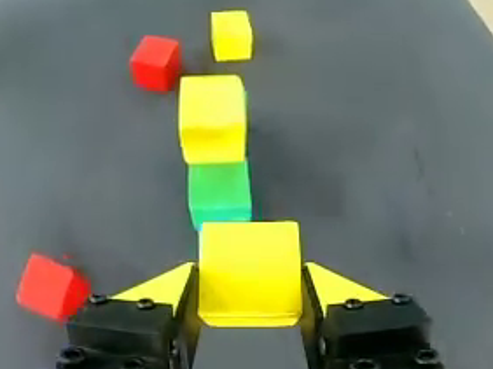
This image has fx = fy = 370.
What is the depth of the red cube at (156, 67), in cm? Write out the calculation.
True size ≈ 4.2 cm
Edge pixels: (156, 37), (156, 90)
Size in pixels = 90 − 37 = 53 px
Depth = focal length × true size / size in pixels = 370 × 4.2 / 53 = 29.3 cm
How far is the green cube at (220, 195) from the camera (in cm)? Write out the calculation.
True size ≈ 3.0 cm
Edge pixels: (187, 198), (248, 193)
Size in pixels = √((248 − 187)² + (198 − 193)²) = 61 px
Depth = focal length × true size / size in pixels = 370 × 3.0 / 61 = 18.2 cm
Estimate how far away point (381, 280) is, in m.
0.214
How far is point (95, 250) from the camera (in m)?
0.210
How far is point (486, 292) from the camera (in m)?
0.209
